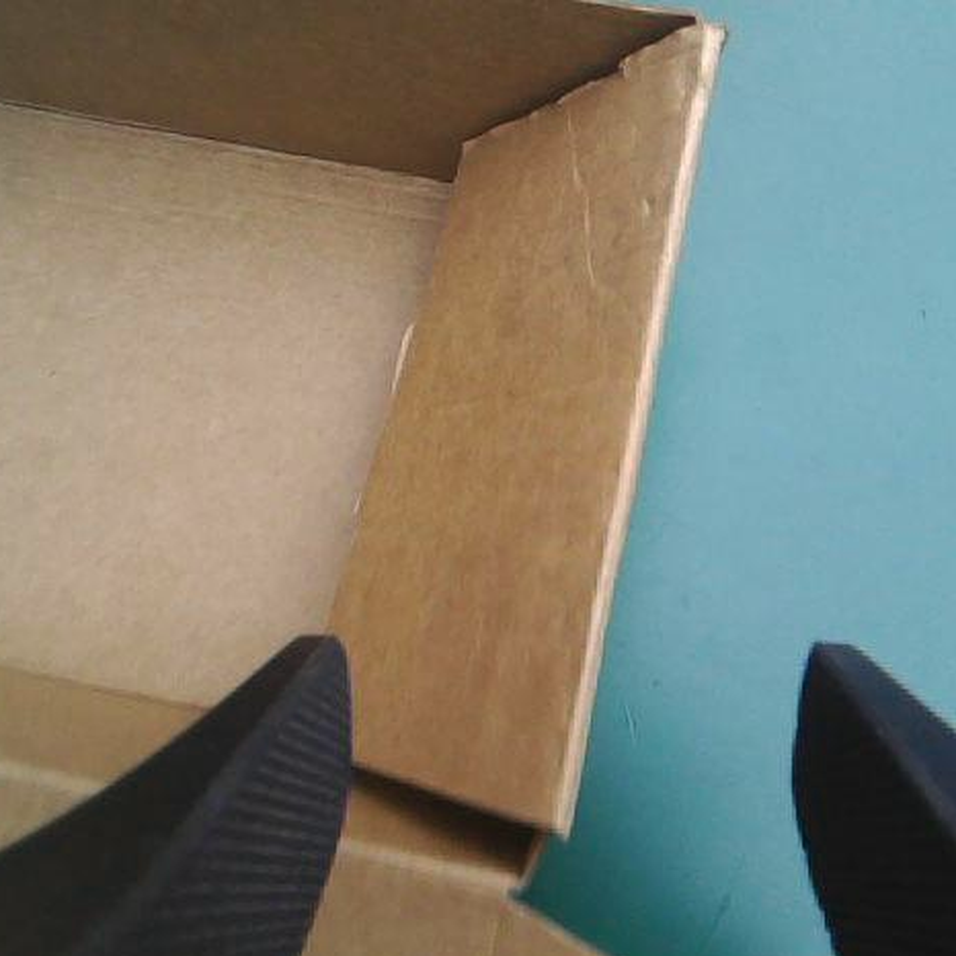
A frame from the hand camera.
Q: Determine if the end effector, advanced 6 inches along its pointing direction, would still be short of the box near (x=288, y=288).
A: yes
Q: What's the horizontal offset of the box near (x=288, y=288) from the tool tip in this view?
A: left: 3.5 inches
